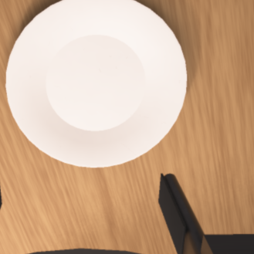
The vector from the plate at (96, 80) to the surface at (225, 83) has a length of 7 inches.
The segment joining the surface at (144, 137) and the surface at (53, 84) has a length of 6 inches.
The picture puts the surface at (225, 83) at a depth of 19 inches.
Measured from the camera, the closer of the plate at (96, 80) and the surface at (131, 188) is the plate at (96, 80).
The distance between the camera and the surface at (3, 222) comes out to 21 inches.
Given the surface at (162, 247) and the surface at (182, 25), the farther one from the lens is the surface at (162, 247).
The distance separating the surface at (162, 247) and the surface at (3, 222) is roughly 10 inches.
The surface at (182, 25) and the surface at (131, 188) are 10 inches apart.
